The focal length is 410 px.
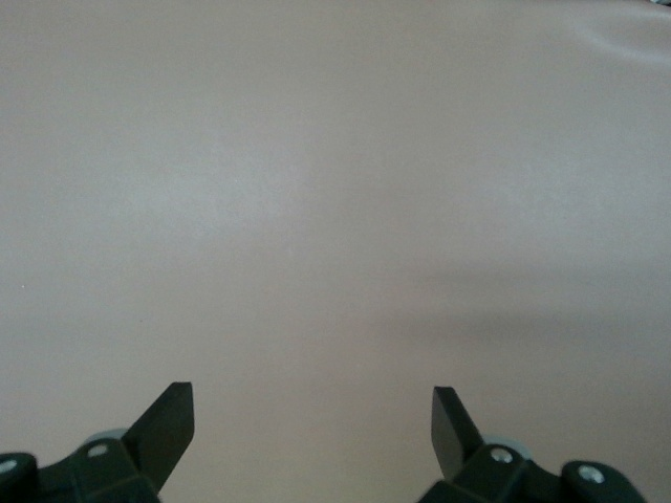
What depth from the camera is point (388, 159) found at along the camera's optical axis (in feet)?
2.060

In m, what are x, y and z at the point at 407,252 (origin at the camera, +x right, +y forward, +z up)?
(0.107, 0.636, 0.006)

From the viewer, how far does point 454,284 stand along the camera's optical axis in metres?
0.637

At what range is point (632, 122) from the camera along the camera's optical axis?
0.617 m

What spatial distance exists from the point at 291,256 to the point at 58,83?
0.454m

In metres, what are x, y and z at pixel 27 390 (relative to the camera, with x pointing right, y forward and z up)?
(-0.507, 0.657, -0.219)

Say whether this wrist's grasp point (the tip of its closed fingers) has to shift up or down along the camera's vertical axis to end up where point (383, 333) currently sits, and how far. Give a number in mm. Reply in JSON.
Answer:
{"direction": "down", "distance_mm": 61}

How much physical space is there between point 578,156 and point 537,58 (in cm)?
16.3

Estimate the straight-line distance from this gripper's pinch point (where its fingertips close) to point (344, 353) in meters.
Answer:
0.491

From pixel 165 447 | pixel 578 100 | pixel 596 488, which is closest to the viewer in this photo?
pixel 596 488

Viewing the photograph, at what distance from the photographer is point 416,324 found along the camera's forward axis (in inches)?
25.25

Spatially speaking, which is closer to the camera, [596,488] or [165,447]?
[596,488]

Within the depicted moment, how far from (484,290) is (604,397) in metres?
0.259

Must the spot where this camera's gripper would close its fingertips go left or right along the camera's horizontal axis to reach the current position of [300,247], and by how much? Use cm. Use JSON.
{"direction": "left", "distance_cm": 5.0}

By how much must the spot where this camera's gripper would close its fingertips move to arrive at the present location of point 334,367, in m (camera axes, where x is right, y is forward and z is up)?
(0.004, 0.483, -0.115)

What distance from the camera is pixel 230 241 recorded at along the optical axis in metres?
0.640

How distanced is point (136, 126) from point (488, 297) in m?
0.612

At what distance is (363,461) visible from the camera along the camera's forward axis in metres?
0.654

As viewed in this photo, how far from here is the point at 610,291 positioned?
0.633 meters

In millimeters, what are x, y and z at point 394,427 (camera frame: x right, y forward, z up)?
(90, 650, -275)

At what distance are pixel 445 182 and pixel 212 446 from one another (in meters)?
0.564

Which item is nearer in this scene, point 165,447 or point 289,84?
point 165,447

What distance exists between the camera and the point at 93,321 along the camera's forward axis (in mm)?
650

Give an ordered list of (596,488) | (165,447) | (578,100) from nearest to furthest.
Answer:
(596,488)
(165,447)
(578,100)

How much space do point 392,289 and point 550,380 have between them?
0.292 meters

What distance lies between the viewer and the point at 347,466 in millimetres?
655
